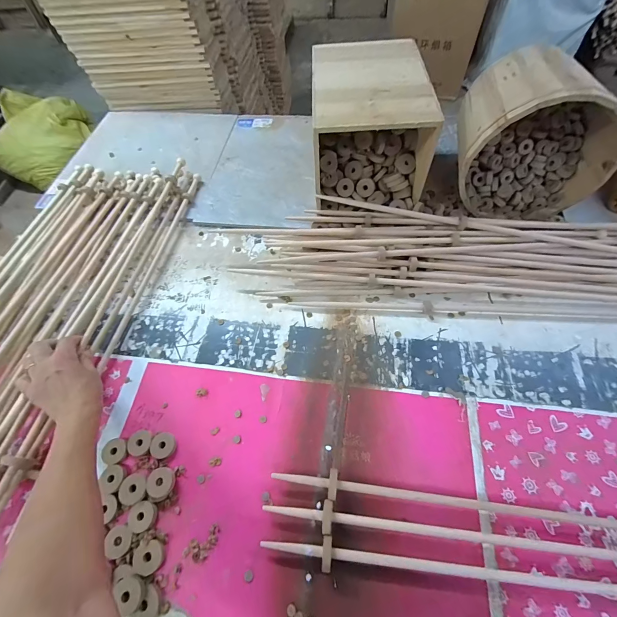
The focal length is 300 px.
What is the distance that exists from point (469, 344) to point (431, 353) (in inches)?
2.46

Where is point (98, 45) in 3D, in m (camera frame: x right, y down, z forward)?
(-0.571, -0.715, 0.825)

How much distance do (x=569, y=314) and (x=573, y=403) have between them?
0.488ft

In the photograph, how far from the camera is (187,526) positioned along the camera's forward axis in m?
0.396

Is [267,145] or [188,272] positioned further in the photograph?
[267,145]

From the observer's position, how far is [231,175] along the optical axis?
723 mm

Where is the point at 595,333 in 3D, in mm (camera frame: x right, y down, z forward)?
(447, 39, 473)

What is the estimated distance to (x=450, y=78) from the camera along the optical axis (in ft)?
5.712

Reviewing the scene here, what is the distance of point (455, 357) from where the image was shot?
48.3 centimetres

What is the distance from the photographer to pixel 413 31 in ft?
5.250

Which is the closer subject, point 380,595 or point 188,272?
point 380,595

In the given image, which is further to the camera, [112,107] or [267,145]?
[112,107]

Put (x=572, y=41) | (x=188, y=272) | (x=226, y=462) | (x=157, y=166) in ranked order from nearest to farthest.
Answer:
(x=226, y=462) → (x=188, y=272) → (x=157, y=166) → (x=572, y=41)

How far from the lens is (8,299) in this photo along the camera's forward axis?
1.832ft

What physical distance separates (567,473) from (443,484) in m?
0.160

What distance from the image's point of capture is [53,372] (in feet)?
1.328

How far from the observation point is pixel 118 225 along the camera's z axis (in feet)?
2.127

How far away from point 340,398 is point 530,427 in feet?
0.871

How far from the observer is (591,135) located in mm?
534

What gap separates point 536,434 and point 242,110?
1268mm

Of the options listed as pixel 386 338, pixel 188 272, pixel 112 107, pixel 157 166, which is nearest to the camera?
pixel 386 338

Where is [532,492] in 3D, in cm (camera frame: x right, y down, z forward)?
(28.5, 23.4, 38.6)
